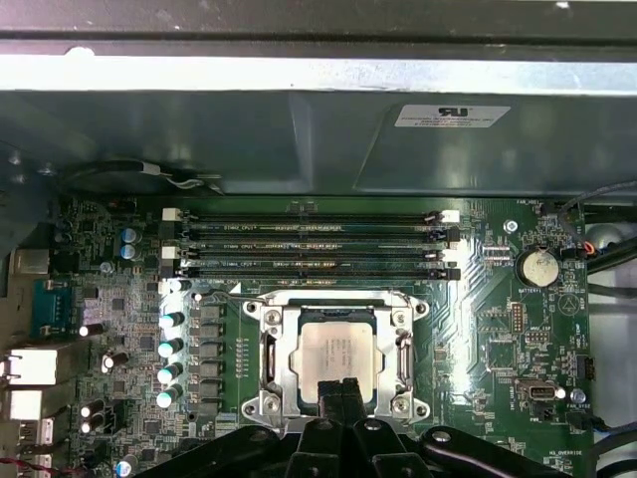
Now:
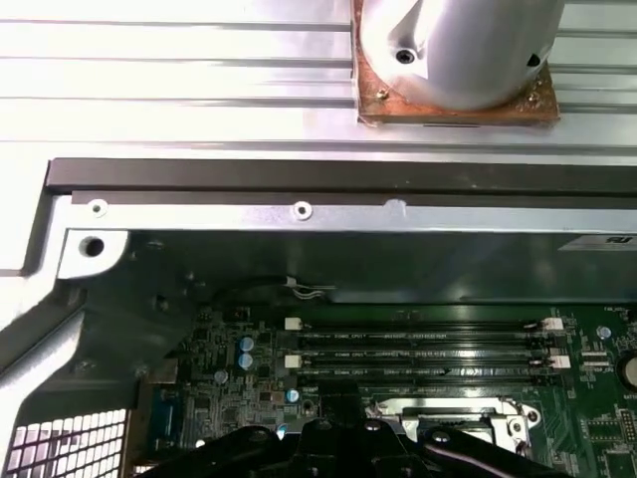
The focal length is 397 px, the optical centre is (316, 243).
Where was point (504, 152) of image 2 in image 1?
hidden
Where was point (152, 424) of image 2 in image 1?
[35, 312]
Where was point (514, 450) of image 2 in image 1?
[394, 339]
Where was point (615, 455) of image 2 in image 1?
[497, 344]
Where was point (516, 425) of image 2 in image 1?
[400, 316]
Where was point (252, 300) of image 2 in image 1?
[132, 190]
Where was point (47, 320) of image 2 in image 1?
out of view
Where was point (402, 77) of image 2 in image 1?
out of view
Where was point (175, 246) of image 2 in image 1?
out of view
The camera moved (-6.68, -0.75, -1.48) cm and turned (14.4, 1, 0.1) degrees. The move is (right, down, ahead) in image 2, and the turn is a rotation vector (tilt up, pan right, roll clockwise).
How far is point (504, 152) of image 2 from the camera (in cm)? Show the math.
Same point in image 1: hidden, so can't triangulate
Depth ≈ 30.3 cm
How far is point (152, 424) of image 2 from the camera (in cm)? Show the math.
Same point in image 1: (35, 312)
Lens distortion: small
Without the rotation = (35, 312) rotated by (-14.4, -1, -0.1) degrees = (1, 424)
Disparity in x = 1 − 152 = -151 px
Pixels from centre = 1 − 316 = -315 px
Depth = (focal length × move right − pixels from centre × move ahead) ÷ disparity = (397 × (-6.68) − (-315) × (-1.48)) ÷ (-151) = (-2651.96 − 466.2) ÷ (-151) = -3118.16 ÷ (-151) = 20.7 cm
